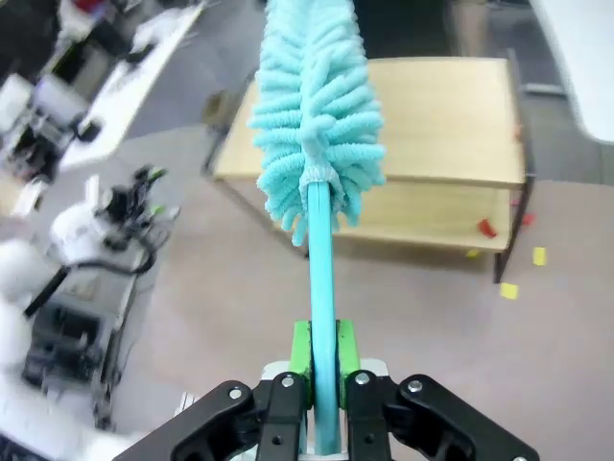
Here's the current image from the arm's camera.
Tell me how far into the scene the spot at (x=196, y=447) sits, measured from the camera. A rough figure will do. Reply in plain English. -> Roughly 8 cm from the viewpoint.
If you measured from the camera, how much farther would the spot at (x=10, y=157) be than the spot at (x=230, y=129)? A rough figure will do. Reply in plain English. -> It's 266 cm farther away.
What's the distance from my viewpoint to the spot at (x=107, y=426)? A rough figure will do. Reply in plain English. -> Its depth is about 182 cm.
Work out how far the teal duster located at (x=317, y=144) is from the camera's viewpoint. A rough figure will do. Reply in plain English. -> 14 cm or so.
